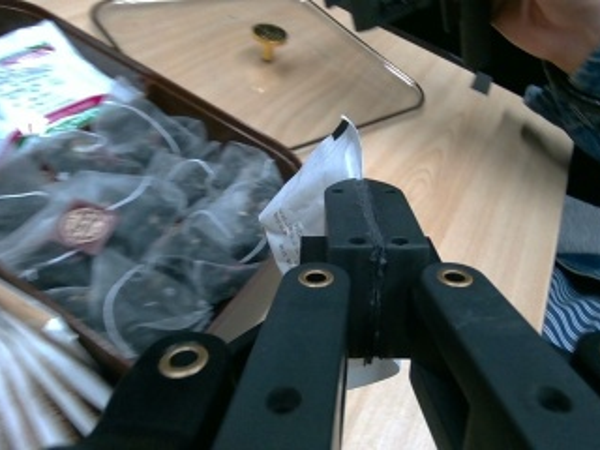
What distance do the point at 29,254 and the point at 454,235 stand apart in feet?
0.831

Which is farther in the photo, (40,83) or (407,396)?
(40,83)

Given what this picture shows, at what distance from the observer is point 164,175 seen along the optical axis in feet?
0.676

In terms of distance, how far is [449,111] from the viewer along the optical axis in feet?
1.318

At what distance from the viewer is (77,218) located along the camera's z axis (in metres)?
0.174

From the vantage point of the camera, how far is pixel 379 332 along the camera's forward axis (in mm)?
86

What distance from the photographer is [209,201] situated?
20.1 centimetres

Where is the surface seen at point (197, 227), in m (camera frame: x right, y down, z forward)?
(-0.045, 0.001, 0.187)

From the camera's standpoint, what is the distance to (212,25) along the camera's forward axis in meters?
0.419

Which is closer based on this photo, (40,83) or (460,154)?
(40,83)

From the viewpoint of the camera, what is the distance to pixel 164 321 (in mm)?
155

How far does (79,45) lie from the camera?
0.257 m

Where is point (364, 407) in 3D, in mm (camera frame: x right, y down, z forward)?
(33, 93, 205)

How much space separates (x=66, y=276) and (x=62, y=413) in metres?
0.053

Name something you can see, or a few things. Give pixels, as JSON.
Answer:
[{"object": "white paper packet", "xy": [310, 201]}]

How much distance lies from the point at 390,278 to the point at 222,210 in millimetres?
128

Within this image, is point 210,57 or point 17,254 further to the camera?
point 210,57

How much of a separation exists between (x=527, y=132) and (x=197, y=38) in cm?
34.5
